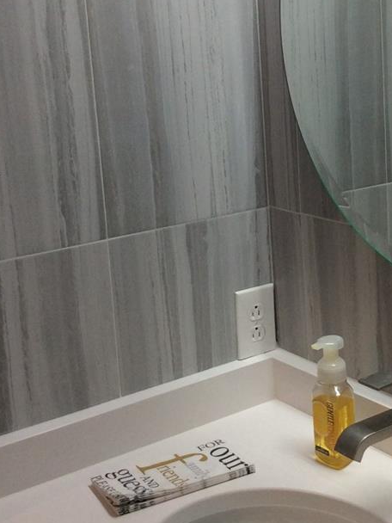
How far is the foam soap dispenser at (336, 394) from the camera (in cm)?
139.1
